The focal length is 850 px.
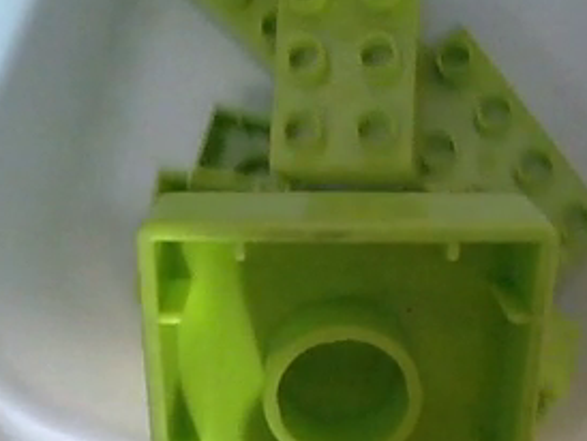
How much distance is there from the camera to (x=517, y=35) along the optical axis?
0.738 feet

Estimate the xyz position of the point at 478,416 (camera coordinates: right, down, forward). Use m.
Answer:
(0.017, 0.018, 0.076)

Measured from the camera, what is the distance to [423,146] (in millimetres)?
202

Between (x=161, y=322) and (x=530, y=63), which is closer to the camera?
(x=161, y=322)

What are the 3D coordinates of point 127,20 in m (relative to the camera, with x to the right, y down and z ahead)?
(-0.044, -0.053, 0.233)

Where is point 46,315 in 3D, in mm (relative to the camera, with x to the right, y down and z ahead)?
(-59, 23, 202)

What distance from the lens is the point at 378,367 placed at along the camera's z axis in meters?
0.075

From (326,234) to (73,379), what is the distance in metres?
0.136

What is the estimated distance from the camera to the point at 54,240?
0.719 ft

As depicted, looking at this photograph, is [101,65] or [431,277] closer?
[431,277]

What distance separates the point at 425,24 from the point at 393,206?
6.61 inches

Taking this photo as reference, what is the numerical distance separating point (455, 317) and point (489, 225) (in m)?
0.011

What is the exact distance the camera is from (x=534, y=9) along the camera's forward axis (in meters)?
0.225

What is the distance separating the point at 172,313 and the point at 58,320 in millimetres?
149

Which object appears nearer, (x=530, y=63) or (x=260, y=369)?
(x=260, y=369)

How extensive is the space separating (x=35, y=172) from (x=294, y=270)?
15.0 cm

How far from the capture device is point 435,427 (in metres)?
0.076

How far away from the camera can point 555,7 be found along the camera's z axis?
22.4 centimetres

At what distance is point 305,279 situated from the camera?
0.237 feet

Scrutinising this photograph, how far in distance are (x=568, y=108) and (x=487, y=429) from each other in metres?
0.161

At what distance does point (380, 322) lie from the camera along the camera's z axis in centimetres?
7.1
